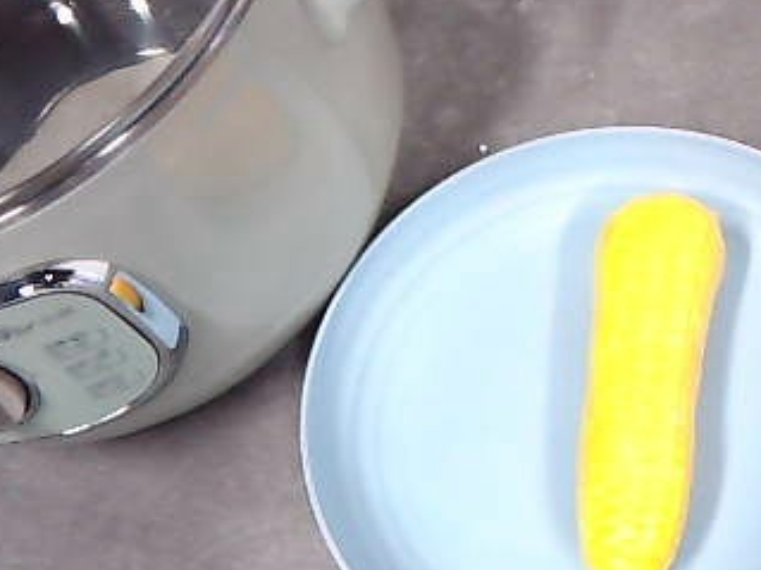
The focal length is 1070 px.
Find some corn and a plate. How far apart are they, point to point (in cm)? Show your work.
Corn: at (650, 389), depth ≈ 32.3 cm
Plate: at (442, 382), depth ≈ 37.7 cm
Offset in the image plane ≈ 6.3 cm
Depth offset = 37.7 - 32.3 = 5.4 cm
Total distance = sqrt(offset in the image plane^2 + depth offset^2) = sqrt(6.3^2 + 5.4^2) = 8.3 cm
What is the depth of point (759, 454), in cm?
34.4
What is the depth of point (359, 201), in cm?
36.7
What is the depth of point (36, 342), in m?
0.303
